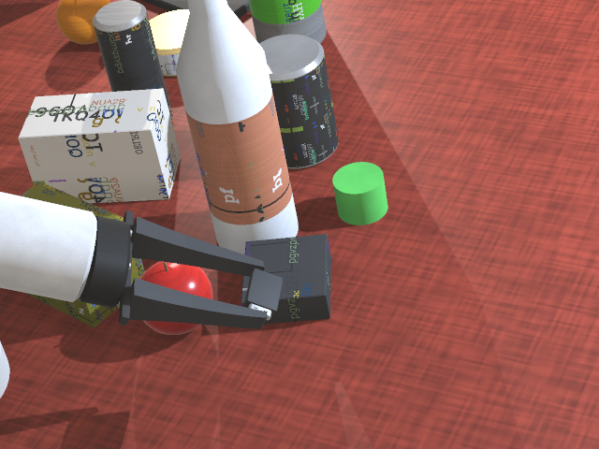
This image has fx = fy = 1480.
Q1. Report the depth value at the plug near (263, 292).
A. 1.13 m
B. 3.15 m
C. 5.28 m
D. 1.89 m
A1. A. 1.13 m

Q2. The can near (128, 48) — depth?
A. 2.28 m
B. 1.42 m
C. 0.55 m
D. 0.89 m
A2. B. 1.42 m

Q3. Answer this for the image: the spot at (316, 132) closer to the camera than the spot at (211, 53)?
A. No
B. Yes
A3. A. No

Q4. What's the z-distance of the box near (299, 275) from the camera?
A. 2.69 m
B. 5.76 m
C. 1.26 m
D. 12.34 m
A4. C. 1.26 m

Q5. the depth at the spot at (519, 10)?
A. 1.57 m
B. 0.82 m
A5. A. 1.57 m

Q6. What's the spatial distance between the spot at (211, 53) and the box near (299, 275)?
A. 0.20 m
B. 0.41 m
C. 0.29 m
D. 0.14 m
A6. A. 0.20 m

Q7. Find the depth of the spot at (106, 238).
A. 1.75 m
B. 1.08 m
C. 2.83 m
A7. B. 1.08 m

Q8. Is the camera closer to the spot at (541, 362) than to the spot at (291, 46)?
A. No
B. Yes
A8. B. Yes

